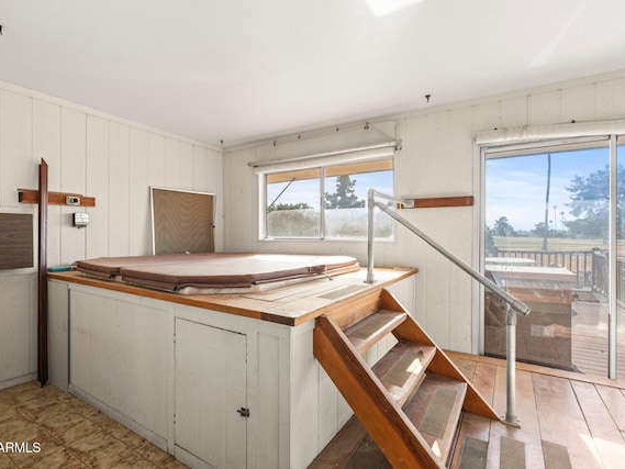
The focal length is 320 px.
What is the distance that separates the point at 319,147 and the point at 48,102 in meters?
2.64

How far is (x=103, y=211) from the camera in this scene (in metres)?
3.29

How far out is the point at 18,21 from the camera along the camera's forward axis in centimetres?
187

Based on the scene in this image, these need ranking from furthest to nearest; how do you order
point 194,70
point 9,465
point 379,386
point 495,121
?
1. point 495,121
2. point 194,70
3. point 9,465
4. point 379,386

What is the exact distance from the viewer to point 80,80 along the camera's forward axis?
2.59 metres

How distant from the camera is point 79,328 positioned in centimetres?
237

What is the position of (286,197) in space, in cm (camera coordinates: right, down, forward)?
(-35, -50, 424)

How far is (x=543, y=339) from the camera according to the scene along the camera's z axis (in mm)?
2794

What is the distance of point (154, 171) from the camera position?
375cm

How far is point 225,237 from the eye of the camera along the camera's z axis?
4.68 meters

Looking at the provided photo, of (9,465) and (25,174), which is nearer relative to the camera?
(9,465)

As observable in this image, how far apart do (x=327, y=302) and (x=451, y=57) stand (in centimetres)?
197

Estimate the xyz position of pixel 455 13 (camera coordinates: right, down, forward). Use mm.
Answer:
(817, -1264, 1819)

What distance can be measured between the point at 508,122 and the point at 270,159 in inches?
105

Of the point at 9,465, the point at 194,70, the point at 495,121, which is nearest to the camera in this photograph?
the point at 9,465

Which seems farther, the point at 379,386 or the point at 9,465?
the point at 9,465

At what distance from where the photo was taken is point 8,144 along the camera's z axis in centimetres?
263

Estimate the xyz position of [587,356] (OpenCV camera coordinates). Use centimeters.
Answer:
(226, 100, 261)

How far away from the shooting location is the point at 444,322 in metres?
3.11

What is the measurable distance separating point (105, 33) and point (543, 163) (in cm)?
348

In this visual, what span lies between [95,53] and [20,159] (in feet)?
4.10

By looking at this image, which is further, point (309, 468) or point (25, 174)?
point (25, 174)

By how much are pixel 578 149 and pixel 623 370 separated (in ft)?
5.88
